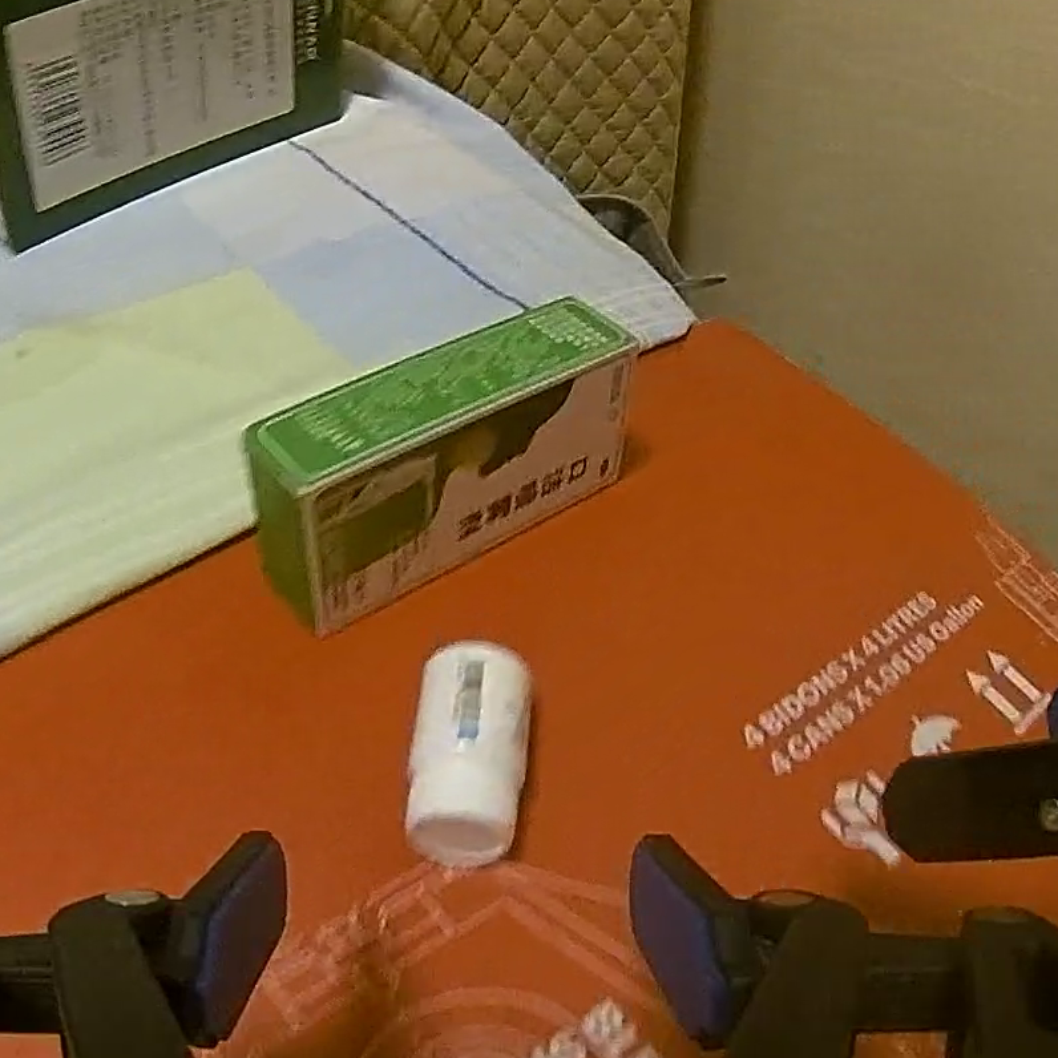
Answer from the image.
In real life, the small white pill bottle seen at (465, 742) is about 5.4 centimeters long.
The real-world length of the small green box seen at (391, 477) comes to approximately 11.8 centimeters.
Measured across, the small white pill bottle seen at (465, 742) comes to 2.6 centimeters.
